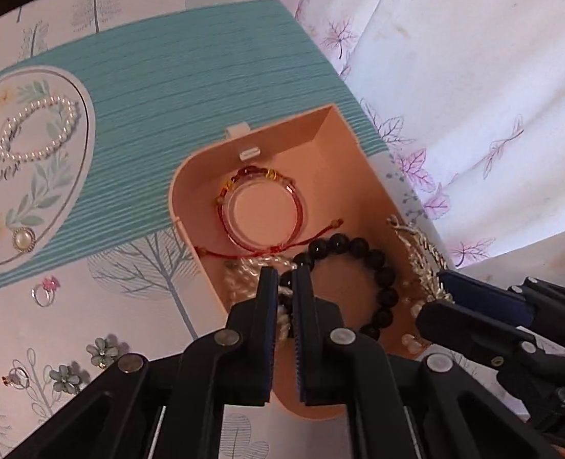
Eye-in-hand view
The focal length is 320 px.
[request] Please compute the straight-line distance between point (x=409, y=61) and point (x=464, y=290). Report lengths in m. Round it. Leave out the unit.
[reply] 0.29
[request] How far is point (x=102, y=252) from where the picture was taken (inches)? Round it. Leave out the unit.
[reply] 8
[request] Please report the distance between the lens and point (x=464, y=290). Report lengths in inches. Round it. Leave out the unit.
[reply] 5
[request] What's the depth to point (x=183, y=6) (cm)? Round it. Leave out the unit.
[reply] 27
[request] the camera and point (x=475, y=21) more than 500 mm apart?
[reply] no
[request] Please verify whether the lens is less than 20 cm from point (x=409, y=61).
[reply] no
